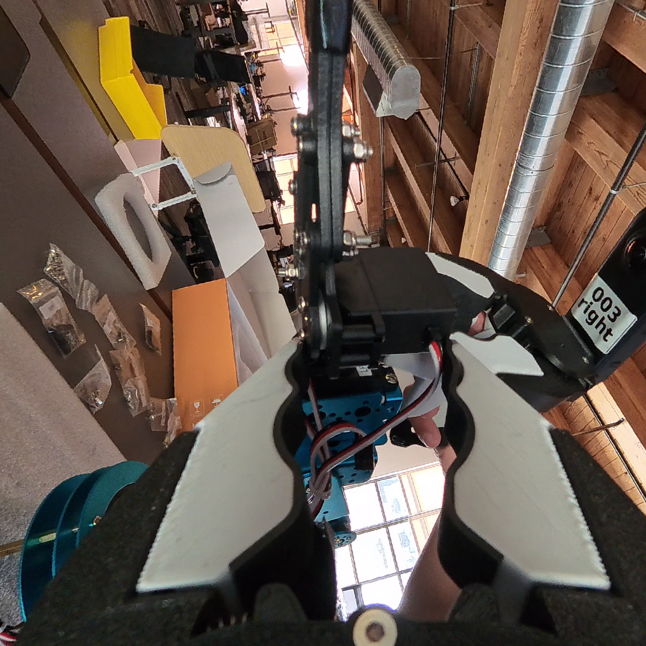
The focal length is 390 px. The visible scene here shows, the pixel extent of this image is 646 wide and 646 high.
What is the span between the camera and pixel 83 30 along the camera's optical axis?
1397 millimetres

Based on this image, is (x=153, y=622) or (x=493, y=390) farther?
(x=493, y=390)

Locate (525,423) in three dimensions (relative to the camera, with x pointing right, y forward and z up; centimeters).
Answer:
(4.9, 8.5, -2.4)

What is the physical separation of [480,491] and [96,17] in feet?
6.265

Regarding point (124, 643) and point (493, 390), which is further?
point (493, 390)

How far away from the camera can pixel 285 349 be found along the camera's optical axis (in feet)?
0.410

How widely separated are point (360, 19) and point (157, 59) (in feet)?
13.403

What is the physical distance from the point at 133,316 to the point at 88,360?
12.0 cm

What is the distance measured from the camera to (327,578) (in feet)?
0.327

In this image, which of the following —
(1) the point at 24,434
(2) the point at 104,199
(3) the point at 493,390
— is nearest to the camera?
(3) the point at 493,390

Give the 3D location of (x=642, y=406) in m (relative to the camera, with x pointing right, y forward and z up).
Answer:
(2.227, 2.370, -0.586)

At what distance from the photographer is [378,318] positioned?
12.3 cm

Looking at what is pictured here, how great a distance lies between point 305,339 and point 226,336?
1.615ft

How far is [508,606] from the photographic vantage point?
56 millimetres

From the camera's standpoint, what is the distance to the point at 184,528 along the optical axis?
0.225 feet

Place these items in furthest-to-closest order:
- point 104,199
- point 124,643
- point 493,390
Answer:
point 104,199 > point 493,390 > point 124,643

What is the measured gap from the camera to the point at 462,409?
9.3 centimetres

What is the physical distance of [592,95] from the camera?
2.503 meters

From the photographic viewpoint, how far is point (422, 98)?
529.9cm

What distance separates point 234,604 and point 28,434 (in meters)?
0.305

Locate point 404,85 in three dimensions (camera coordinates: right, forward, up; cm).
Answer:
(88.7, 429.1, 233.4)

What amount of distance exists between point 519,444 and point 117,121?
1.631 metres
